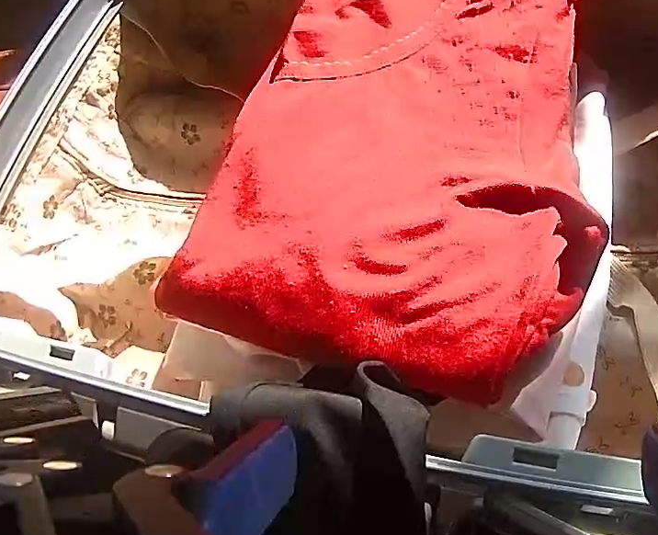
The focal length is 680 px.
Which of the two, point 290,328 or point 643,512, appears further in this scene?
point 290,328

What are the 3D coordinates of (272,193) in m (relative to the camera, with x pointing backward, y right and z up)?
(-0.319, -0.027, 0.034)

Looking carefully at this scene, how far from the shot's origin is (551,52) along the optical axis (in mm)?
329

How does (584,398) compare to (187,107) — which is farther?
(187,107)

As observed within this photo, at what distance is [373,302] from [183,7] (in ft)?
1.154

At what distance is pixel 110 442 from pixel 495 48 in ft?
0.884

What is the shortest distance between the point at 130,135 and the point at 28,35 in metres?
0.971

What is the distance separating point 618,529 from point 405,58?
0.830 feet

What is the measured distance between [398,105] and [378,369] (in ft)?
0.458

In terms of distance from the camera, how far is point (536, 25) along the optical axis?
1.100 feet

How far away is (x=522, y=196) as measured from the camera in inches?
11.40

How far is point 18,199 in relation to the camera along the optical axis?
43.1 centimetres

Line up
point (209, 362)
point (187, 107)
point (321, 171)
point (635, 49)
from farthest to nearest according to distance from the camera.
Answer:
point (187, 107), point (635, 49), point (209, 362), point (321, 171)

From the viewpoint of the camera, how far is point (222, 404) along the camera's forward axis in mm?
264

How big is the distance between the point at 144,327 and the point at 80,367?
149 mm

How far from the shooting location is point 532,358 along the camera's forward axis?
0.293 meters

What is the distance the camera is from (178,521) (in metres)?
0.083

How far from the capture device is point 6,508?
0.083 metres

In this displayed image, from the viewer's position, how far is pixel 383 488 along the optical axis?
237mm

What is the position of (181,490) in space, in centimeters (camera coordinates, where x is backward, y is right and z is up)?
(-10.0, -2.4, -3.3)

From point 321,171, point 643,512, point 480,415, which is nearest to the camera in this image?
point 643,512

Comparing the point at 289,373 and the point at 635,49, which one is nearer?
the point at 289,373

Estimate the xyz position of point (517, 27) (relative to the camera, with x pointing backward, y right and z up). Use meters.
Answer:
(-0.340, 0.097, 0.129)
